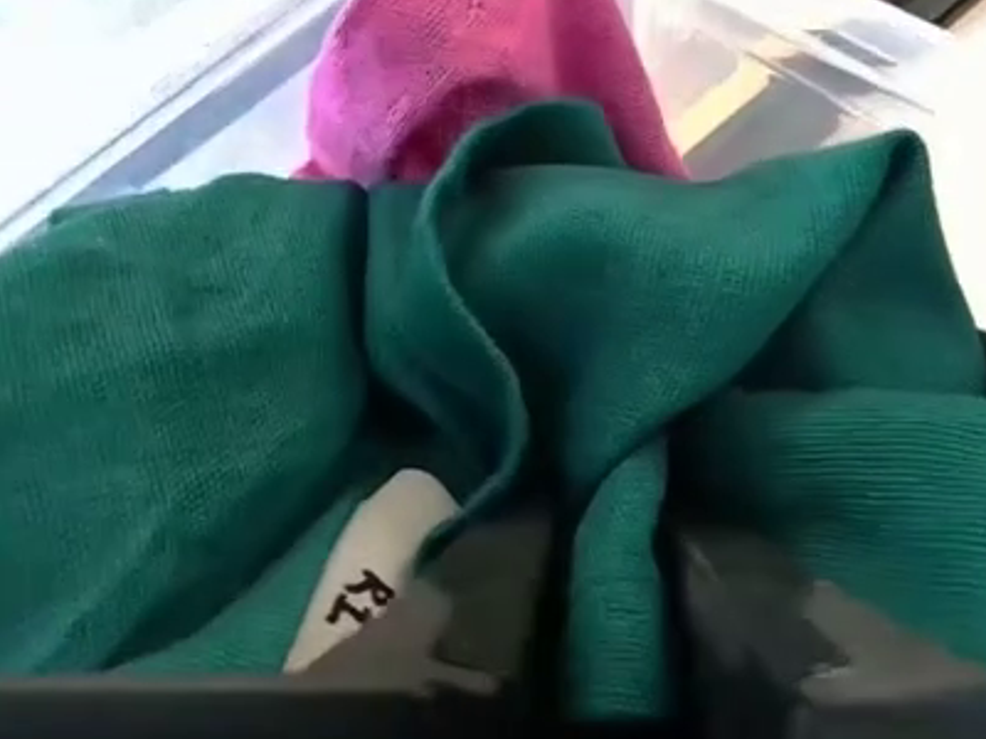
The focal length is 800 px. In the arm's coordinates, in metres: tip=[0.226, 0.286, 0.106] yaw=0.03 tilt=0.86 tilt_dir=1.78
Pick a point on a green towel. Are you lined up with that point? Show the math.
Green towel: at (550, 422)
Where the gripper would land if it went straight down: (604, 518)
Gap right in the picture ≈ -0.003 m
Gap up in the picture ≈ 0.004 m
Picture right, in the arm's axes = (cos(yaw), sin(yaw)) = (cos(0.03), sin(0.03)) = (1.000, 0.030)
Picture up, in the arm's axes = (-sin(yaw), cos(yaw)) = (-0.030, 1.000)
Move = gap right · picture right + gap up · picture up = -0.003 · (1.000, 0.030) + 0.004 · (-0.030, 1.000) = (-0.003, 0.004) m
Target = tip + move = (0.226, 0.286) + (-0.003, 0.004) = (0.223, 0.290) m
Distance to move = √((-0.003)² + 0.004²) = 0.005 m
Lined up (within 0.02 m)? 0.005 < 0.02, so yes
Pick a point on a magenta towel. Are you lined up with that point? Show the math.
Magenta towel: at (474, 52)
Where the gripper would land if it went straight down: (604, 518)
Gap right in the picture ≈ -0.010 m
Gap up in the picture ≈ 0.054 m
Picture right, in the arm's axes = (cos(yaw), sin(yaw)) = (cos(0.03), sin(0.03)) = (1.000, 0.030)
Picture up, in the arm's axes = (-sin(yaw), cos(yaw)) = (-0.030, 1.000)
Move = gap right · picture right + gap up · picture up = -0.010 · (1.000, 0.030) + 0.054 · (-0.030, 1.000) = (-0.012, 0.054) m
Target = tip + move = (0.226, 0.286) + (-0.012, 0.054) = (0.214, 0.340) m
Distance to move = √((-0.012)² + 0.054²) = 0.055 m
Lined up (within 0.02 m)? 0.055 ≥ 0.02, so no
